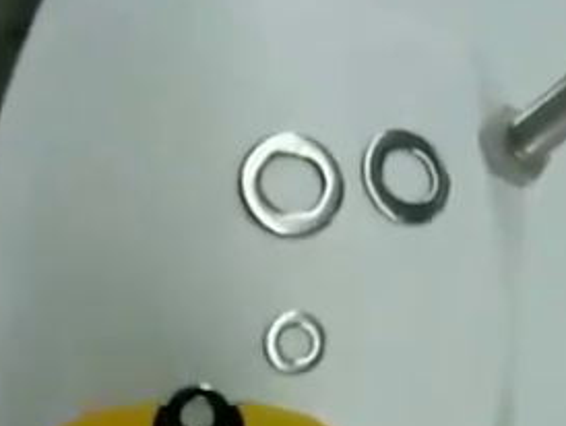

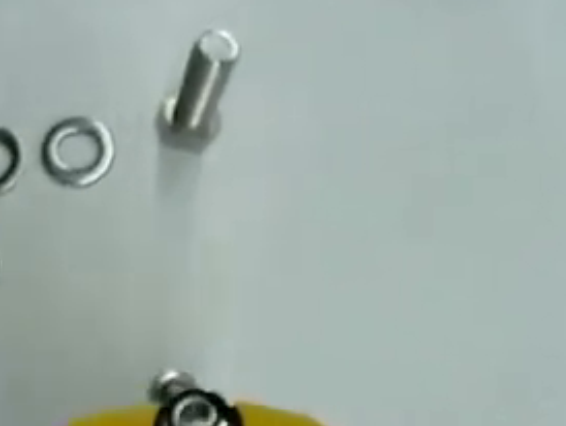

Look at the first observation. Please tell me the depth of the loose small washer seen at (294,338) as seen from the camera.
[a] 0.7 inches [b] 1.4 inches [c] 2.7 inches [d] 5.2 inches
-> d
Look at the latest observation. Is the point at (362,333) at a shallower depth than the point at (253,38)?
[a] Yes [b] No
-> a
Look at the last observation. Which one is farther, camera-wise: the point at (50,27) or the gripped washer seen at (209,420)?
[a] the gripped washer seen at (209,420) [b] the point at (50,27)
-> b
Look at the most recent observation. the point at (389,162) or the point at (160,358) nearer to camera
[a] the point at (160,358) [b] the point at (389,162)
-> a
